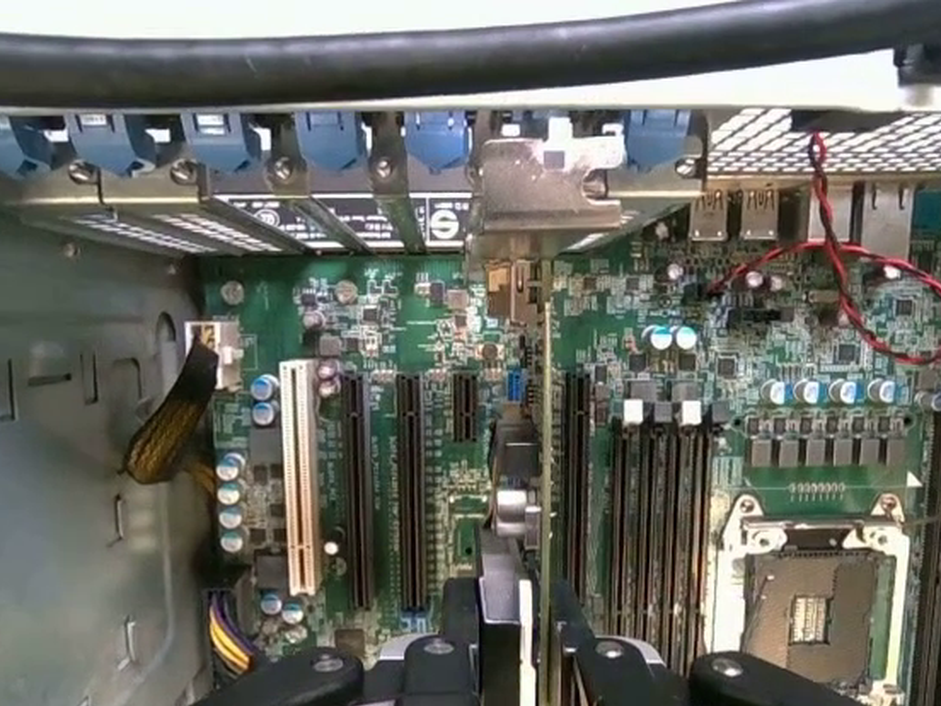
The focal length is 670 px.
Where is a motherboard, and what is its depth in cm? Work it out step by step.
Location: (744, 468)
Edges: (219, 492), (939, 452)
Size in the image = √((939 - 219)² + (492 - 452)²) = 721 px
Real size ≈ 27.5 cm
Distance = focal length · real size / size in the image = 670 · 27.5 / 721 = 25.6 cm
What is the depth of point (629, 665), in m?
0.10
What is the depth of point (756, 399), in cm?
25.3
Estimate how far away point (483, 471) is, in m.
0.26
